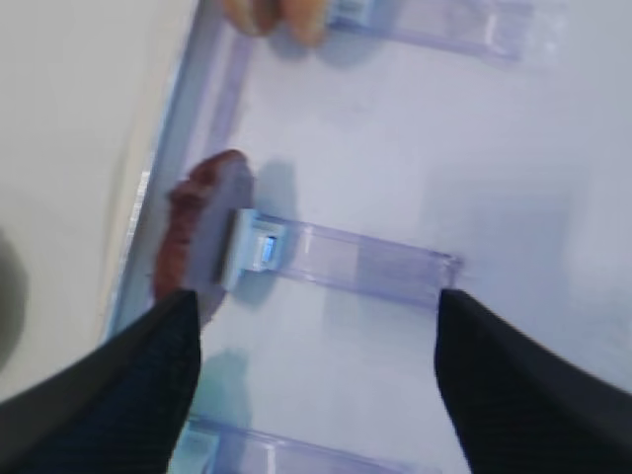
**What depth does the camera see the upright patty at 193,238 at, in inches? Format: JSON**
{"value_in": 7.5}

**What's the z-distance of the spot at 229,139 from the camera, in inches? Format: JSON**
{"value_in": 11.2}

**What is the distance between the camera and the spot at 265,404, in inches? Format: JSON**
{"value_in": 11.2}

**What's the depth to the spot at 405,446, in inches? Format: JSON**
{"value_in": 10.9}

**From where this photo was taken, how far away is the spot at 327,104, in inches? Format: JSON**
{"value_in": 10.9}

**Q: distance between the spot at 265,404 and the spot at 352,299, in inches? Format: JSON**
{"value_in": 3.2}

**Depth of the spot at 562,102 from the viewer, in inches? Format: JSON**
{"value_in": 10.4}

